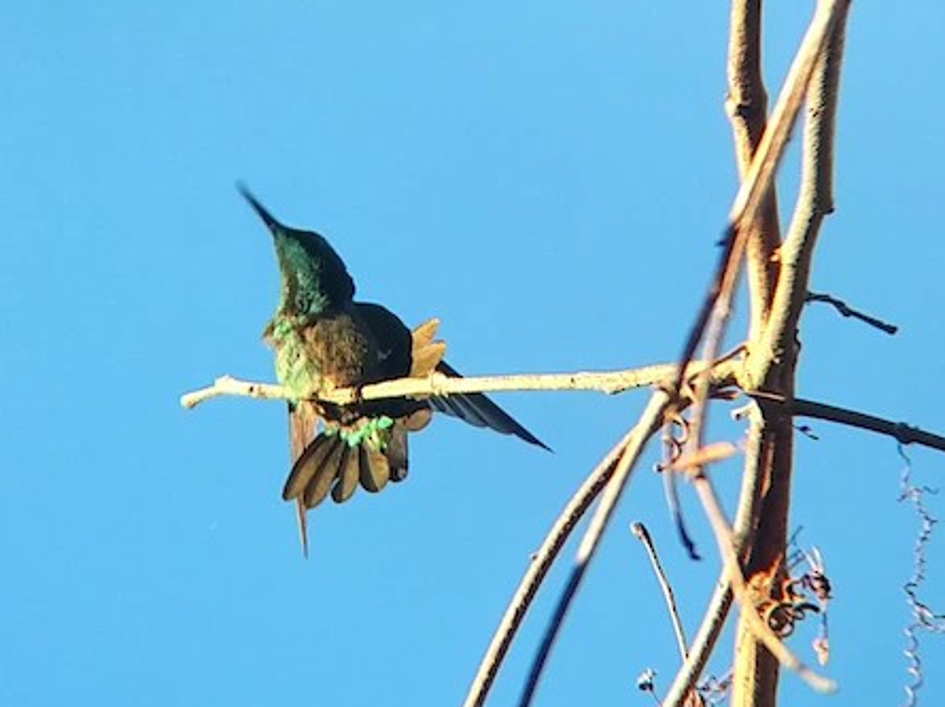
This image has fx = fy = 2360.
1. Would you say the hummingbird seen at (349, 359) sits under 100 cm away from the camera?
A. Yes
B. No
A
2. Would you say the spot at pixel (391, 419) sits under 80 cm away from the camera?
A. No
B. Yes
B
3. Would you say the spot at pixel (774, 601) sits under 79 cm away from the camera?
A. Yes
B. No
A
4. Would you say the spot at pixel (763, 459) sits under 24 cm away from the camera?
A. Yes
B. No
B
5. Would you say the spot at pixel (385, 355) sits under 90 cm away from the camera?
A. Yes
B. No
A
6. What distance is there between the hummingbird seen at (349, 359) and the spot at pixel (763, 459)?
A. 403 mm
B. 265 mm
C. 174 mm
B
